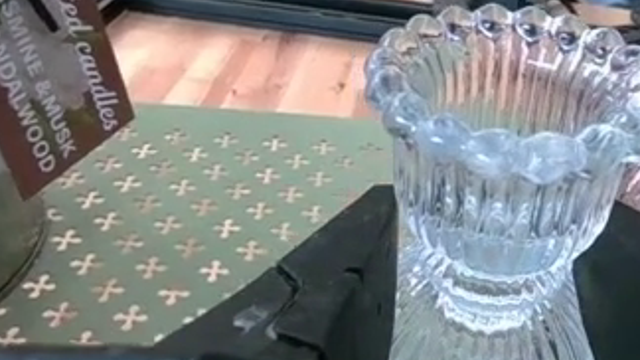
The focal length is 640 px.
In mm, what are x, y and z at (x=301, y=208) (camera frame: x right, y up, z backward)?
(-5, -8, -191)

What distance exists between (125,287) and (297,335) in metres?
0.114

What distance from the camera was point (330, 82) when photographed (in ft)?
1.801

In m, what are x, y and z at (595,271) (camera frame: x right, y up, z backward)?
(0.039, -0.013, -0.087)

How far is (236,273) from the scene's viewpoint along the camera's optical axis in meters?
0.171

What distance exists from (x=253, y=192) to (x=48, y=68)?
0.242 ft

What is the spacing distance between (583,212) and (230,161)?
14.2 cm

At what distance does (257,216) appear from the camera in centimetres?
18.8

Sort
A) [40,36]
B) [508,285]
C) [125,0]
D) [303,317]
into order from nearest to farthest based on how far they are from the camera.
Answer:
[303,317] < [508,285] < [40,36] < [125,0]

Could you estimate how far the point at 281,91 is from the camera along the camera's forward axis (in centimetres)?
53.3

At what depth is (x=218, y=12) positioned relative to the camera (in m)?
0.633

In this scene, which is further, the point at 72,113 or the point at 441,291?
the point at 72,113

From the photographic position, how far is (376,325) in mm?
86

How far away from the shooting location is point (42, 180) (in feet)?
0.457

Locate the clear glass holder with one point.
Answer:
[512,184]

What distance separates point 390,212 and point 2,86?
80mm

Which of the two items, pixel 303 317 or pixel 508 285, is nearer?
pixel 303 317

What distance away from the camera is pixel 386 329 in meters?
0.094
